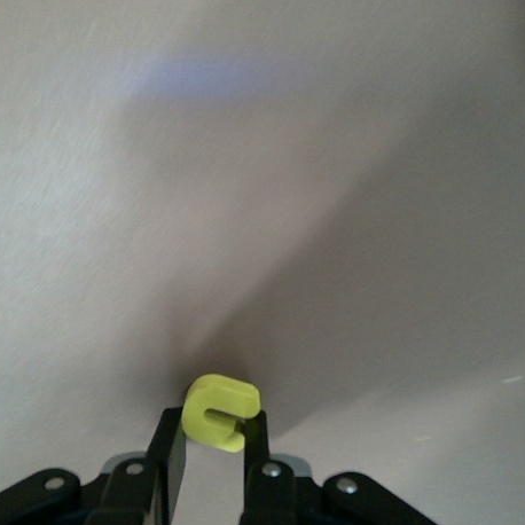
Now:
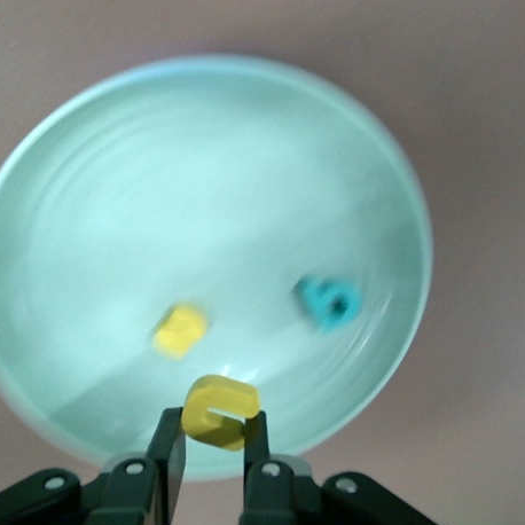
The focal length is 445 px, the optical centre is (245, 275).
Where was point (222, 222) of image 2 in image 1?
out of view
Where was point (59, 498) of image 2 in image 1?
on the gripper
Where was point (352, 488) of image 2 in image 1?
on the gripper
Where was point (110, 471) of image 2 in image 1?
on the gripper
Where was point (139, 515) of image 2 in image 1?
on the gripper
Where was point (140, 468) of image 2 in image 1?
on the gripper
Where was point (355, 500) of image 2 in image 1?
on the gripper
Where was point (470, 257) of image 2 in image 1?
out of view
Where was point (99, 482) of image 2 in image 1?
on the gripper
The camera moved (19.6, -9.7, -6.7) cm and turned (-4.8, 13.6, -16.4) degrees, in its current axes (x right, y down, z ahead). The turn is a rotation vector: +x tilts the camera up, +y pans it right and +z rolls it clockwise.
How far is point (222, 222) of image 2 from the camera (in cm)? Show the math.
In image 1: out of view, so can't triangulate
Depth ≈ 20.2 cm
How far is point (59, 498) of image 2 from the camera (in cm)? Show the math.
In image 1: it moves with the camera, so can't triangulate
Depth ≈ 10.5 cm
